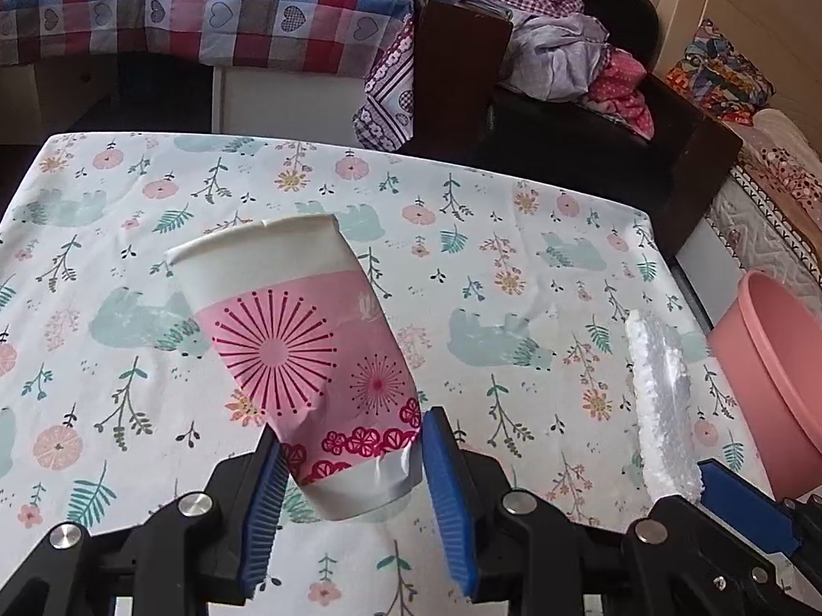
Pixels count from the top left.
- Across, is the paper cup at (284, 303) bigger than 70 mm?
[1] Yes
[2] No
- 2
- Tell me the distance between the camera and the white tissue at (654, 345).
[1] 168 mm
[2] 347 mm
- 1
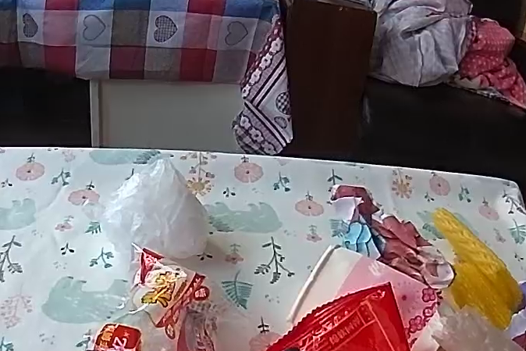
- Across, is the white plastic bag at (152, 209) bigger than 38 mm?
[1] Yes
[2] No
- 1
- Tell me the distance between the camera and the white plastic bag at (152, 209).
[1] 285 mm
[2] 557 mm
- 1
